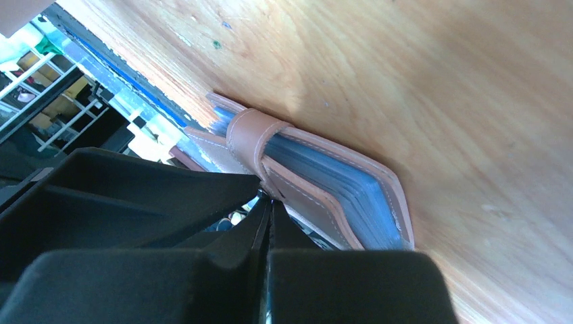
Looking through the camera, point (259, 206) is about 4.7in away.
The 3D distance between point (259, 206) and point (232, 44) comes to 2.4in.
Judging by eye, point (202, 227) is 4.3in from the camera.
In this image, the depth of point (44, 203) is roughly 4.2in.
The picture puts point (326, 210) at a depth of 3.5in.
